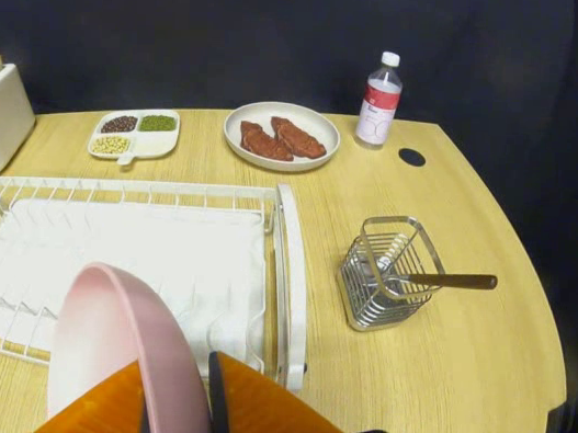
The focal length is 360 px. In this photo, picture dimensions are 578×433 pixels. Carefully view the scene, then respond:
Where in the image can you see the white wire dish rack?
(128, 262)

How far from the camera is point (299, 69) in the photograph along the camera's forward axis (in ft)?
2.187

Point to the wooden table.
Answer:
[457,394]

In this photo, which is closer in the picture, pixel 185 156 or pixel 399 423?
pixel 399 423

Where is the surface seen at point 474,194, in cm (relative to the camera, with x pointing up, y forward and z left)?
(3.9, 55.7, -32.3)

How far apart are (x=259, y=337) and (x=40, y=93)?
30.15 inches

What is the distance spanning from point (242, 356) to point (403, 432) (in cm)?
19.2

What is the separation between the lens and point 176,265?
373mm

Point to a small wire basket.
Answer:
(383, 275)

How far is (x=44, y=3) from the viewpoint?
1.530 feet

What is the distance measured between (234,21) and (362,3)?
252 mm

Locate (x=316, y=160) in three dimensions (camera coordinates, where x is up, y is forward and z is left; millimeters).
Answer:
(91, 516, -42)

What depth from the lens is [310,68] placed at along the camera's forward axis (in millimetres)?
667

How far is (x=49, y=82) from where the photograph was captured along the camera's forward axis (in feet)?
2.019

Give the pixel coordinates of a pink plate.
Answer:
(117, 339)

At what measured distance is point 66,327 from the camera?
0.636 feet

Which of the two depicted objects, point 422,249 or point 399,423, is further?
point 422,249

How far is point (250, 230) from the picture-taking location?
42.1 cm

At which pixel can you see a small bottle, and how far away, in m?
(380, 100), 0.542 m

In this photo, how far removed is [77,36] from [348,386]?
801 mm

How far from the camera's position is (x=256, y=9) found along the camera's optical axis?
1.831 feet

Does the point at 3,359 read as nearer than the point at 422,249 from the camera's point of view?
Yes
